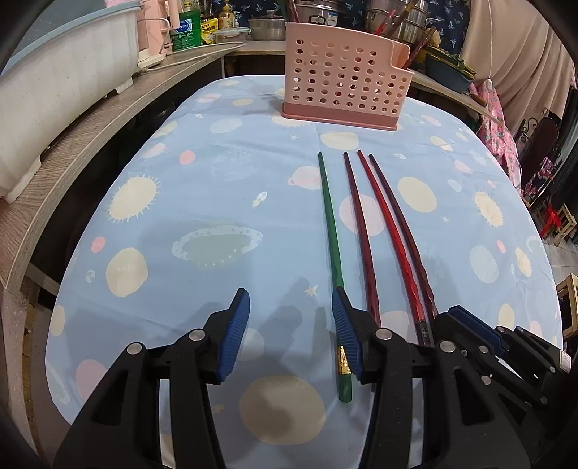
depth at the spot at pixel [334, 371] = 0.123 m.
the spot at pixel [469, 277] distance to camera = 0.162 m.
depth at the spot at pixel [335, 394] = 0.114 m.
